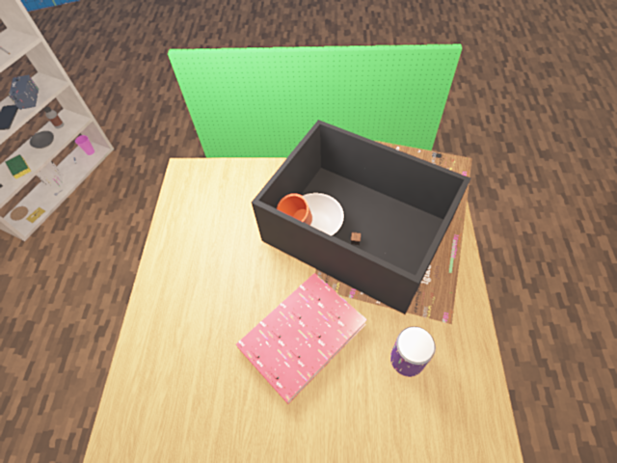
From the surface at x=366, y=287, how far is the cup at x=296, y=207?
[A] 27 cm
[B] 13 cm

A

depth of the can at x=412, y=351
[A] 36 cm
[B] 17 cm
[C] 78 cm
[D] 169 cm

C

Tell me the distance from the viewpoint to the surface at x=568, y=269.
[A] 84 cm
[B] 179 cm

B

I want the one farther from the camera, the cup at x=296, y=207 or the book at x=301, y=337.
[A] the cup
[B] the book

A

Looking at this photo, what's the depth of the surface at x=573, y=360?
[A] 158 cm
[B] 86 cm
[C] 292 cm

A

Need the closer of the surface at x=155, y=97 and the surface at x=414, y=421 to the camera.
[A] the surface at x=155, y=97
[B] the surface at x=414, y=421

B

